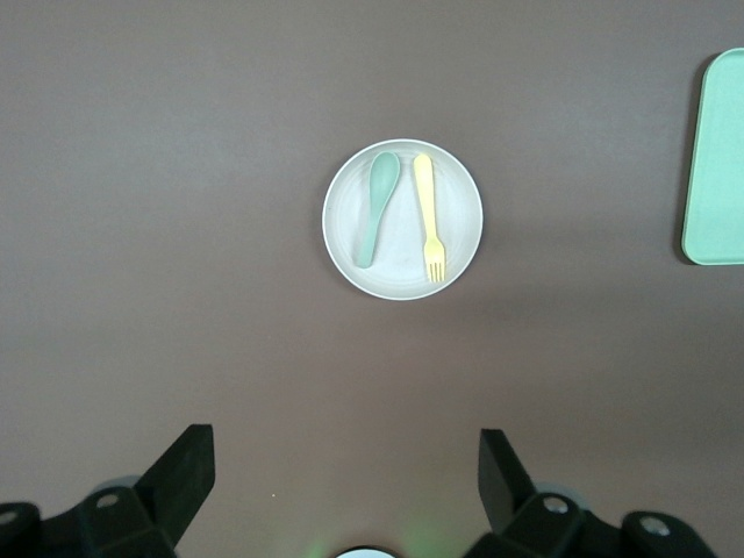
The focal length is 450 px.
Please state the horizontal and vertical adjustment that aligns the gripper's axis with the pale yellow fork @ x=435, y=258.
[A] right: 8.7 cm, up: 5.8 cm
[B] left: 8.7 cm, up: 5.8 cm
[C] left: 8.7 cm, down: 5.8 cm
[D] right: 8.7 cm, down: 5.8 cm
A
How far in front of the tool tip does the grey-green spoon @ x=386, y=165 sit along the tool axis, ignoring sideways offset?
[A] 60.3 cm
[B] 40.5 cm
B
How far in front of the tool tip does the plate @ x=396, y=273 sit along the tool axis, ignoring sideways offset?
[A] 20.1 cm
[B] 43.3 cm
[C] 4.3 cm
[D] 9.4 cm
B
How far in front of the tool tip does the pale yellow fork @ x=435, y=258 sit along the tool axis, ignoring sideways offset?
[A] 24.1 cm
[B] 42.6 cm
B
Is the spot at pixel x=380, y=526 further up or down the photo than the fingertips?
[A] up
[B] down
B
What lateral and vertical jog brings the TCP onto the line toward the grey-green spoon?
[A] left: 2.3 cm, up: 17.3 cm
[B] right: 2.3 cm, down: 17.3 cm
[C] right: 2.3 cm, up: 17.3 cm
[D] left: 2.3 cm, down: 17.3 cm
C
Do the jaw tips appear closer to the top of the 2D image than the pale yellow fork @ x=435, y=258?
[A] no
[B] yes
A
